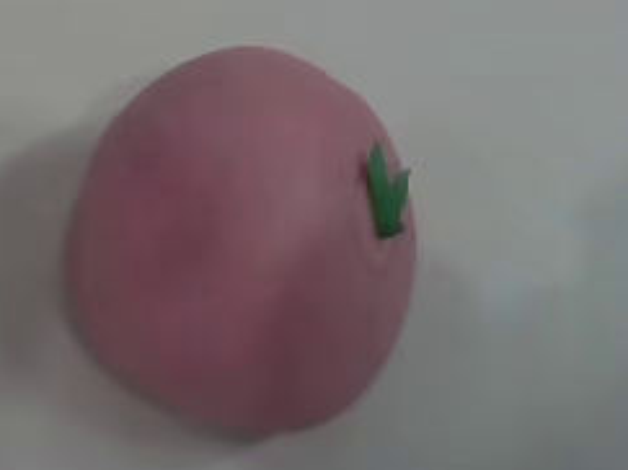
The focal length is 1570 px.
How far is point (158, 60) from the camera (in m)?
0.301
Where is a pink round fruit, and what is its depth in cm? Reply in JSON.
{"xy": [244, 244], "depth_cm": 23.7}
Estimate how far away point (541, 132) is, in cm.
31.4
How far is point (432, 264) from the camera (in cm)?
29.7
